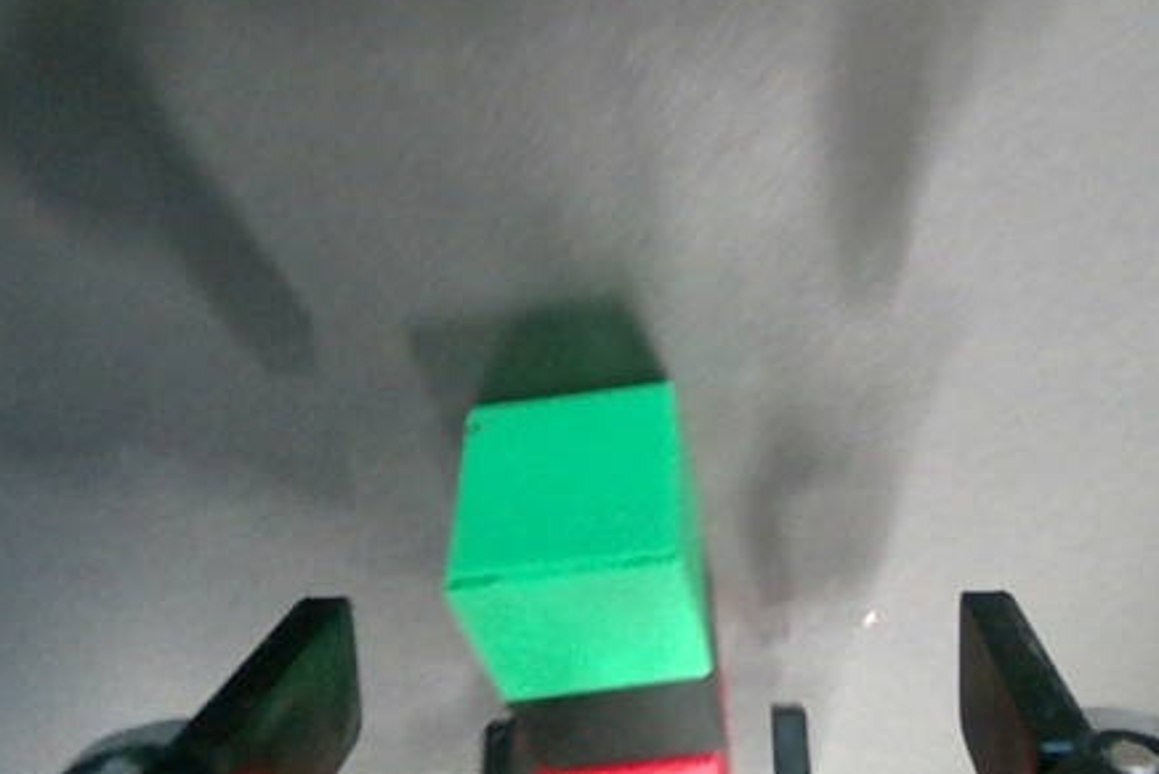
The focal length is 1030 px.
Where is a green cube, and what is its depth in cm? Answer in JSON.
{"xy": [578, 559], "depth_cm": 14.2}
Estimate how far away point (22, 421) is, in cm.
16.6
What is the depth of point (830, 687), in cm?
25.0
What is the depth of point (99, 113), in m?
0.129
